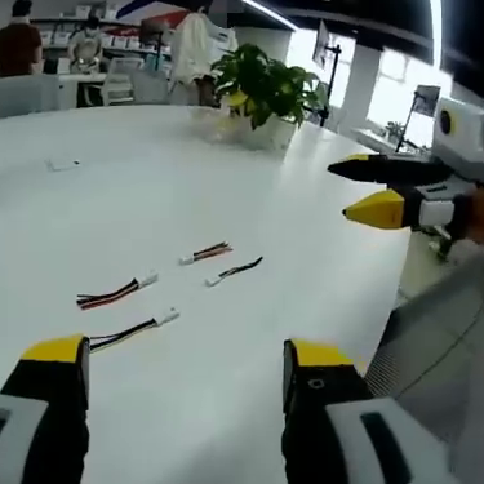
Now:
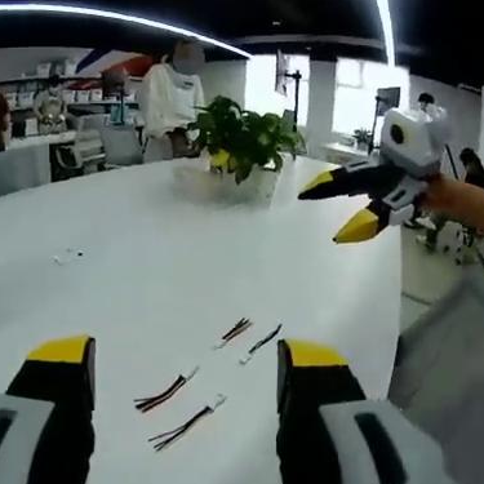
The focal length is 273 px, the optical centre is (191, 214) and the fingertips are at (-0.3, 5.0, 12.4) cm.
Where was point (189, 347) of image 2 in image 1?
[154, 257]
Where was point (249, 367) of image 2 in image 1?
[216, 290]
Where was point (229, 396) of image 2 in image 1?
[182, 314]
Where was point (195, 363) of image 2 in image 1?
[154, 271]
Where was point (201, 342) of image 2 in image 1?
[168, 255]
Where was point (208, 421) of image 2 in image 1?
[151, 333]
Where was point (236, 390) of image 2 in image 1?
[194, 310]
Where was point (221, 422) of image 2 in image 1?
[167, 338]
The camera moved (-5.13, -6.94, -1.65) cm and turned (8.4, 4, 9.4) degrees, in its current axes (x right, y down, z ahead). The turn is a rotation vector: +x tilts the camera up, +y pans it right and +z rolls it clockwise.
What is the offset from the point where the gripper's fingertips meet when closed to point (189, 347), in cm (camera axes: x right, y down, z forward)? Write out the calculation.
Match in image 1: (154, 257)
Lens distortion: large, but it mostly cancels out here
Corrected for the turn = (154, 257) rotated by (-8.4, -4, -9.4) degrees = (144, 307)
Shift in x = 144 − 189 = -45 px
Pixels from centre = 144 − 191 = -47 px
Depth = (focal length × move right − pixels from centre × move ahead) / shift = (273 × (-5.13) − (-47) × (-1.65)) / (-45) = (-1400.49 − 77.55) / (-45) = -1478.04 / (-45) = 32.8 cm
Right of the camera ≈ -0.3 cm
Down from the camera ≈ 17.5 cm
From the fingertips = (right, down, depth) − fingertips = (-0.3, 17.5, 32.8) − (-0.3, 5.0, 12.4) = (0.0, 12.5, 20.4) cm
Between the fingers? no
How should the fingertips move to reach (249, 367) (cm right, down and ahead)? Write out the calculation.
Match in image 1: (216, 290)
Lens distortion: too large to triangulate
Depth by eye ≈ 30.3 cm
Right of the camera ≈ 7.4 cm
Down from the camera ≈ 19.5 cm
From the fingertips = (right, down, depth) − fingertips = (7.4, 19.5, 30.3) − (-0.3, 5.0, 12.4) = (7.7, 14.5, 17.9) cm
Between the fingers? no
